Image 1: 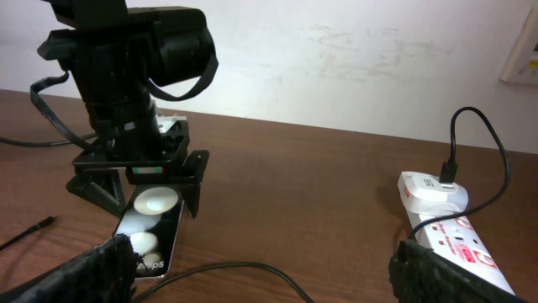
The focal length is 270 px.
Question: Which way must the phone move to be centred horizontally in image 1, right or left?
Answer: Right.

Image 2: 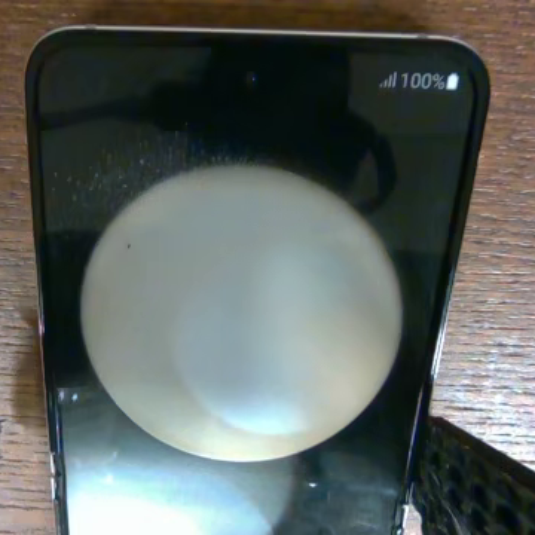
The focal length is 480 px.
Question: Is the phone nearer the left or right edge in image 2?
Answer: Right.

